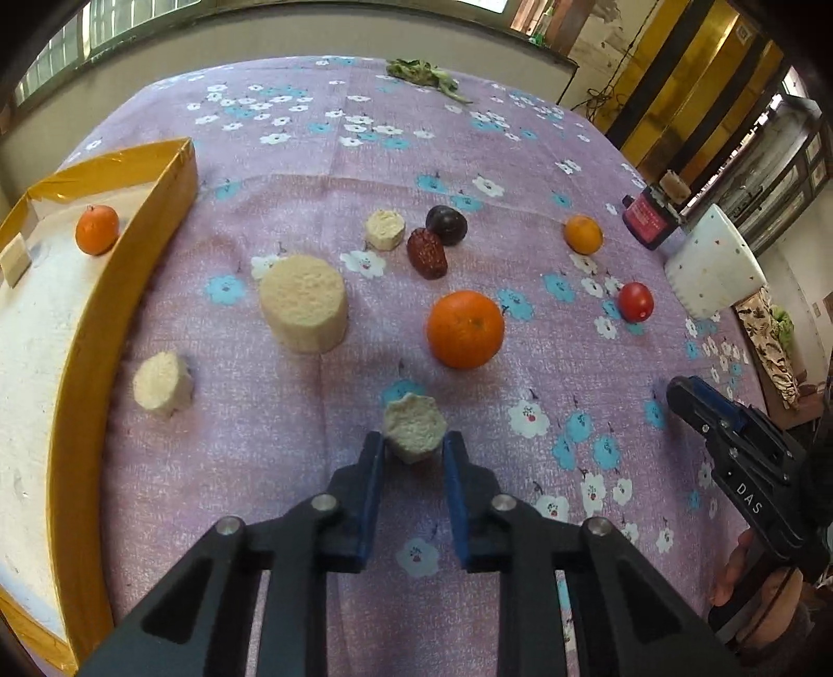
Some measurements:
Can I get the width of the small orange @ (464, 327)?
A: 0.16 m
B: 0.03 m
C: 0.06 m
D: 0.10 m
-> B
How long would a straight line from the small orange @ (464, 327) to the large beige cylinder @ (302, 292) be?
A: 0.04 m
B: 0.07 m
-> B
How much distance separates the camera from the large beige cylinder @ (302, 292)?
A: 0.03 m
B: 0.25 m
C: 0.12 m
D: 0.06 m
-> C
How far away from the viewer does the small orange @ (464, 327) sit?
A: 0.07 m
B: 0.19 m
C: 0.09 m
D: 0.13 m
-> D
